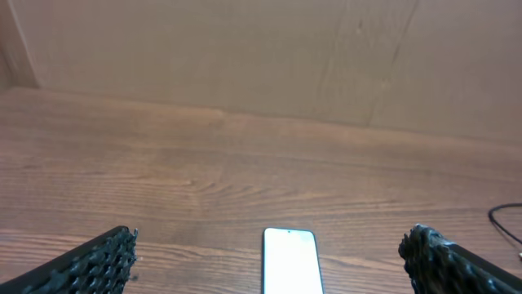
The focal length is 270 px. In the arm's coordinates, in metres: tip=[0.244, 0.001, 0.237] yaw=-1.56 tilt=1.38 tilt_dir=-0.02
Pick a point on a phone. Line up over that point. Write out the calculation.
Phone: pixel (290, 257)
Going straight down, the gripper lands: below the picture
Error right in the picture ~ 0.077 m
Error up in the picture ~ 0.140 m
Picture right, in the arm's axes = (cos(yaw), sin(yaw)) = (cos(-1.56), sin(-1.56)) = (0.011, -1.000)
Picture up, in the arm's axes = (-sin(yaw), cos(yaw)) = (1.000, 0.011)
Move = error right * picture right + error up * picture up = 0.077 * (0.011, -1.000) + 0.140 * (1.000, 0.011) = (0.141, -0.075) m
Target = tip + move = (0.244, 0.001) + (0.141, -0.075) = (0.385, -0.074) m
Distance to move = sqrt(0.141**2 + (-0.075)**2) = 0.160 m
Lined up to begin with (within 0.02 m)? 0.160 >= 0.02, so no
